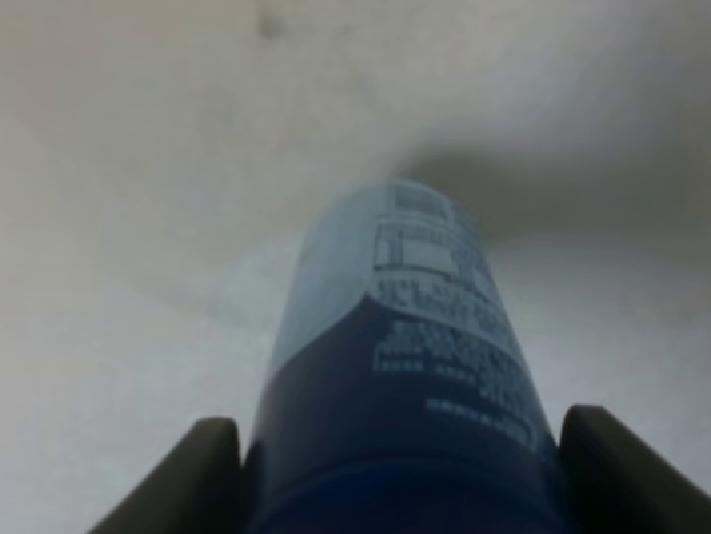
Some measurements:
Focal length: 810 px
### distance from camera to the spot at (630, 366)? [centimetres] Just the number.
32.6

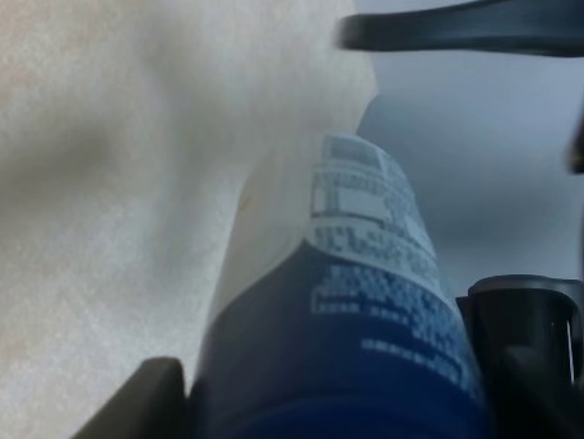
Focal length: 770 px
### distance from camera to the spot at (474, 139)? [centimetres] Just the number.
79.1

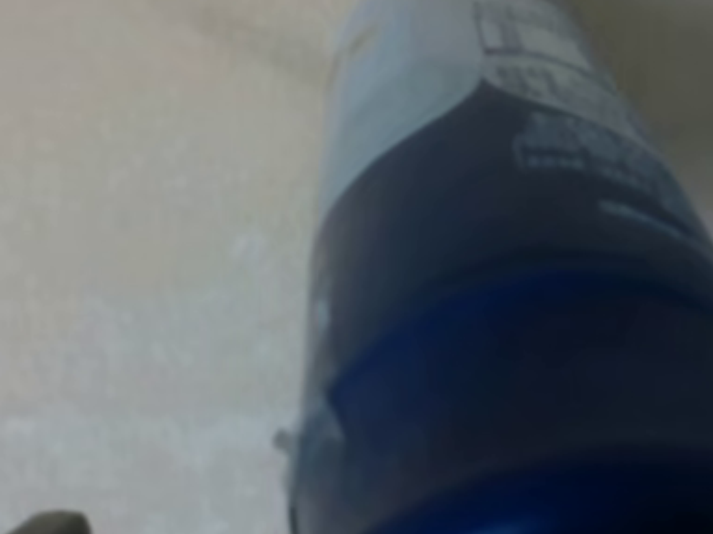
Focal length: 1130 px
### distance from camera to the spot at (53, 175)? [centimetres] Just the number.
24.9

